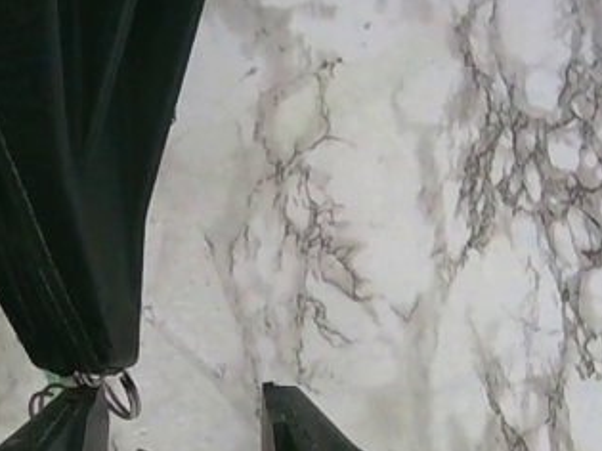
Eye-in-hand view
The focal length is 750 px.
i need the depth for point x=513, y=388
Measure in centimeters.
~40.0 cm

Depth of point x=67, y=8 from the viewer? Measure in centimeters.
~11.9 cm

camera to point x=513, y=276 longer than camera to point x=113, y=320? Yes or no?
yes

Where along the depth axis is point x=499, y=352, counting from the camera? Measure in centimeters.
~40.6 cm

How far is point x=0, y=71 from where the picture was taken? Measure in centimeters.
~10.0 cm

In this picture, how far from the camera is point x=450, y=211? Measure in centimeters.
~43.3 cm

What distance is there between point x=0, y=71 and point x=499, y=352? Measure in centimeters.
~35.0 cm

